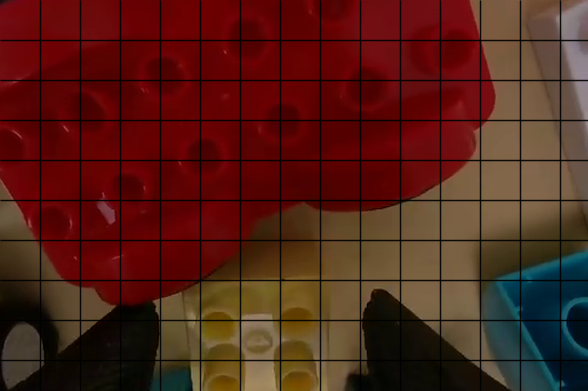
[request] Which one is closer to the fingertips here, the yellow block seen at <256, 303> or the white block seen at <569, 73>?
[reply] yellow block
